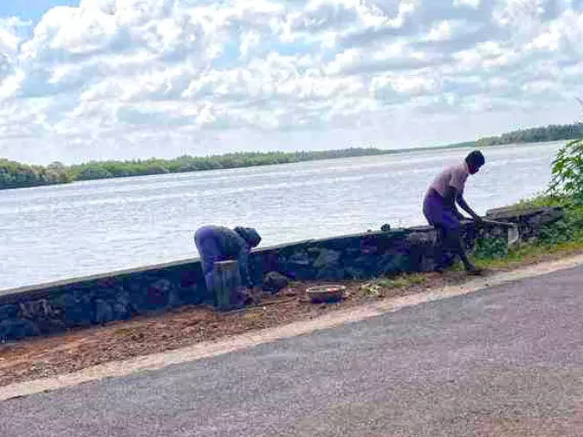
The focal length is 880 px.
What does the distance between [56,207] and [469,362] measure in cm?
6541

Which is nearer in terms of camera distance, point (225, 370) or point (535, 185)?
point (225, 370)

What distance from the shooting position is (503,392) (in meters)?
5.80

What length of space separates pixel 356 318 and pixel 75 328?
3411 mm

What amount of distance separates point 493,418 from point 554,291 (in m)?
4.36

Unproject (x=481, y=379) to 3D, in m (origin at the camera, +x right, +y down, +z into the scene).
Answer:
(1.34, 1.13, 6.16)

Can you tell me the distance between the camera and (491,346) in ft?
23.3

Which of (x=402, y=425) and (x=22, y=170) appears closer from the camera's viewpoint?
(x=402, y=425)

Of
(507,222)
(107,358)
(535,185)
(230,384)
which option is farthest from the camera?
(535,185)

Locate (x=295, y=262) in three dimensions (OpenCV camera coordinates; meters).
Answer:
(0.05, 0.60, 11.95)

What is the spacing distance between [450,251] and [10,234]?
124 feet

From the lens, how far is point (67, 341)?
9.51 m

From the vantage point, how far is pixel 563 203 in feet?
52.4

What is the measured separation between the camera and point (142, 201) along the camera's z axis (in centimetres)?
6522

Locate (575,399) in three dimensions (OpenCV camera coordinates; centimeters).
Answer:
(180, 115, 556)

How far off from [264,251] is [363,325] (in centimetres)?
345

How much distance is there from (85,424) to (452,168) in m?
6.67

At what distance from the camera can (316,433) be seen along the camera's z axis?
536 centimetres

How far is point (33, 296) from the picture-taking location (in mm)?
9977

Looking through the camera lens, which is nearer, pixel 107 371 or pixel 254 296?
pixel 107 371

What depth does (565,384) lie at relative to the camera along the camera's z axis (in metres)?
5.89

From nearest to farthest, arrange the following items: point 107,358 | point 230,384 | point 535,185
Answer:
point 230,384
point 107,358
point 535,185

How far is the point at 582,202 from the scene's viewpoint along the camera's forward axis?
16285 millimetres
